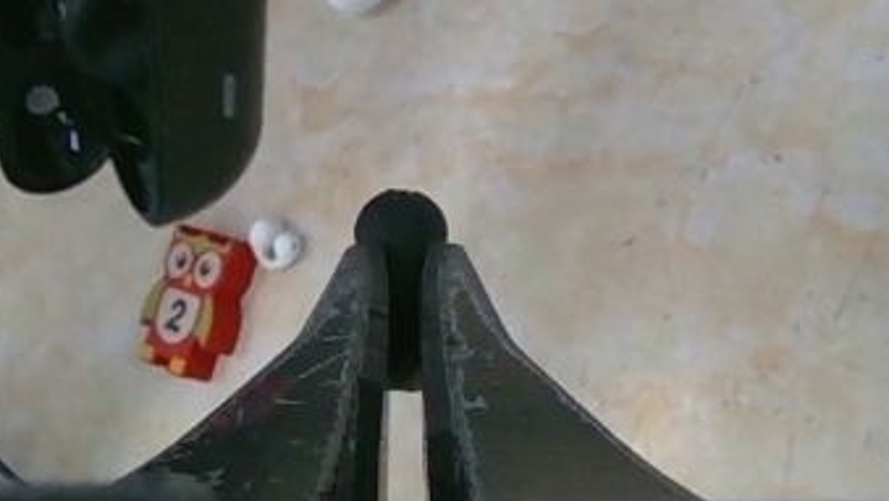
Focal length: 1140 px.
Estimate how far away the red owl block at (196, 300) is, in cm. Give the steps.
True span ≈ 6.7 cm
Edges: (179, 372), (213, 235)
Apparent span = √((213 - 179)² + (372 - 235)²) = 141 px
Distance from the camera = focal length · true span / apparent span = 1140 · 6.7 / 141 = 54.2 cm
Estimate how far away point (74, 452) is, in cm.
59.2
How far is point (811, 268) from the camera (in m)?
0.385
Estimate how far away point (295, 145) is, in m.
0.563
